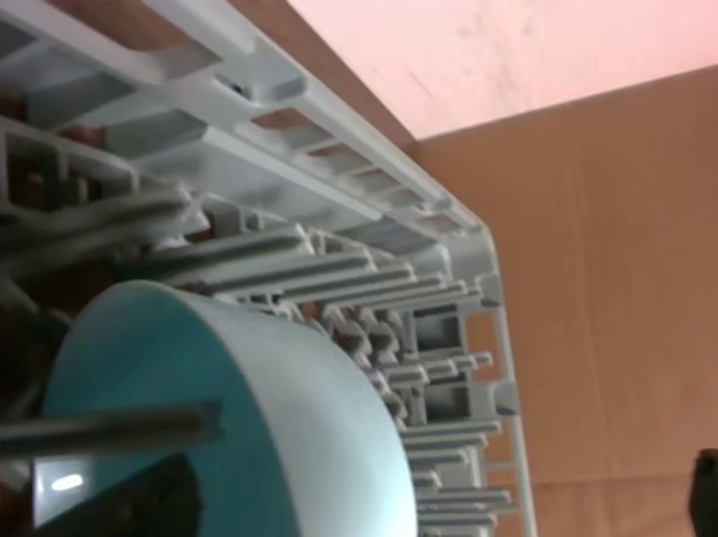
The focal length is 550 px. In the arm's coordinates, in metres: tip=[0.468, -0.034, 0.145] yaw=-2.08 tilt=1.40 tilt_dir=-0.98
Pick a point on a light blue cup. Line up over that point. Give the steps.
Light blue cup: at (308, 524)
Where the gripper would land: (335, 508)
Error right in the picture: about -0.006 m
Error up in the picture: about -0.004 m
Picture right, in the arm's axes = (cos(yaw), sin(yaw)) = (cos(-2.08), sin(-2.08)) = (-0.487, -0.873)
Picture up, in the arm's axes = (-sin(yaw), cos(yaw)) = (0.873, -0.487)
Move = error right * picture right + error up * picture up = -0.006 * (-0.487, -0.873) + (-0.004) * (0.873, -0.487) = (-0.001, 0.007) m
Target = tip + move = (0.468, -0.034) + (-0.001, 0.007) = (0.467, -0.027) m
Distance to move = sqrt((-0.001)^2 + 0.007^2) = 0.007 m
Already lined up (within 0.02 m)? 0.007 < 0.02, so yes
